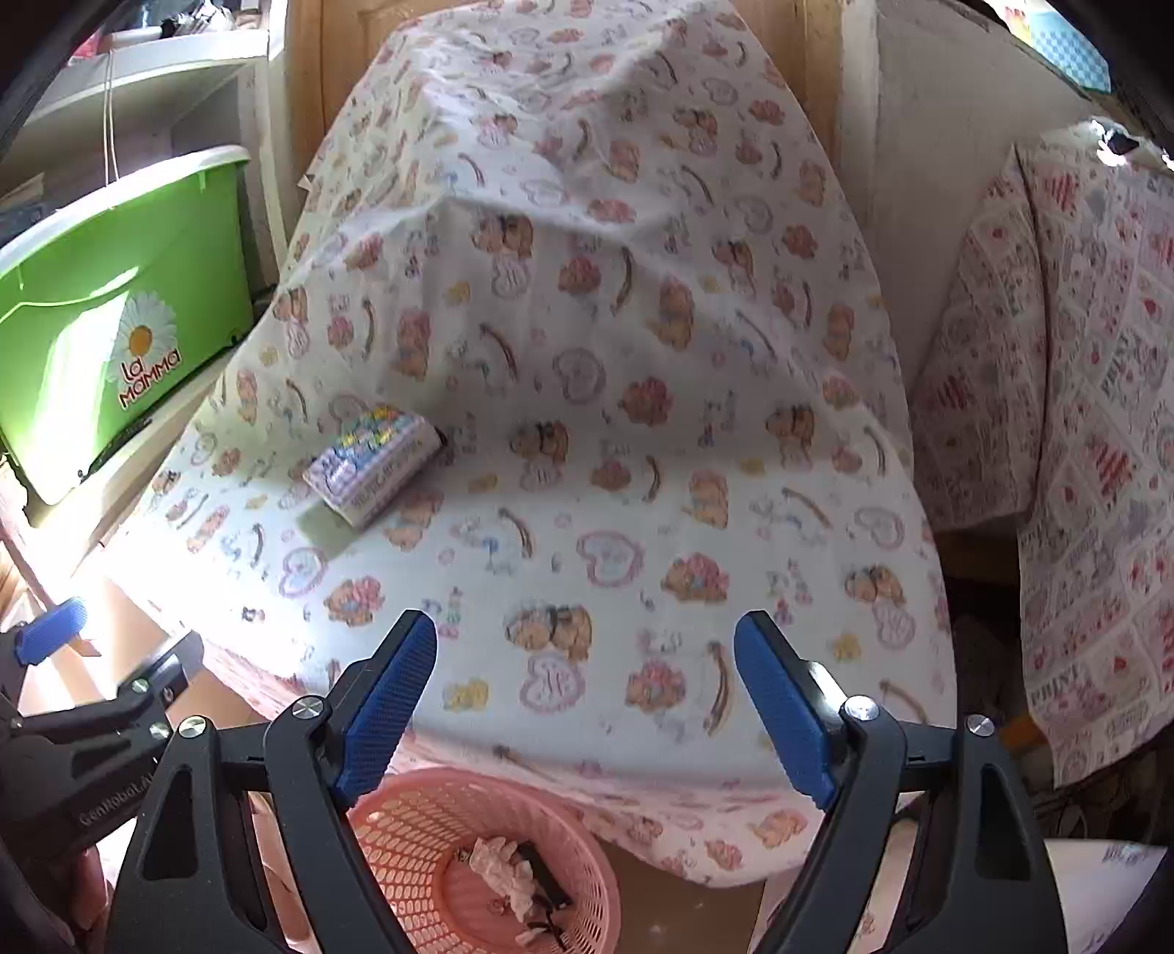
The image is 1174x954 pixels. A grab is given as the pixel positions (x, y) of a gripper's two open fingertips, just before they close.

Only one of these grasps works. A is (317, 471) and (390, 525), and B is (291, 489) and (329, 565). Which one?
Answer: A

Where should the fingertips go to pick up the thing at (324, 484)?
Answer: [[322, 521], [445, 449]]

